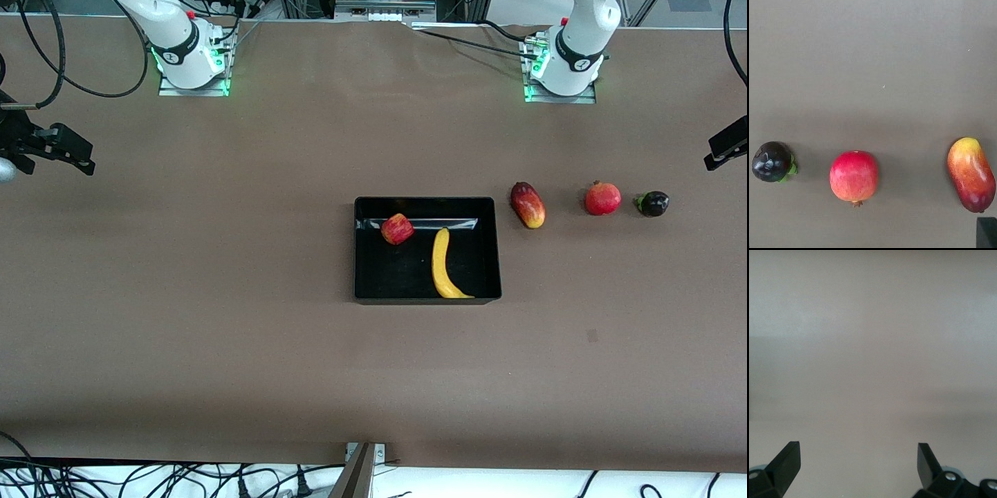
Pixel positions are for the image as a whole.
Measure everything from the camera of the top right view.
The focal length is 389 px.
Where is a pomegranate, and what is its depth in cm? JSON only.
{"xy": [854, 178], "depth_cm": 58.3}
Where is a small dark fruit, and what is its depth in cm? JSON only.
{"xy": [773, 161], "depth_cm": 59.2}
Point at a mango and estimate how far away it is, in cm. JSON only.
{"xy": [971, 174], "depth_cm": 59.7}
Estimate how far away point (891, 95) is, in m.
0.630
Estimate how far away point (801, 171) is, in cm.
65.0
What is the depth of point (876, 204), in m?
0.657
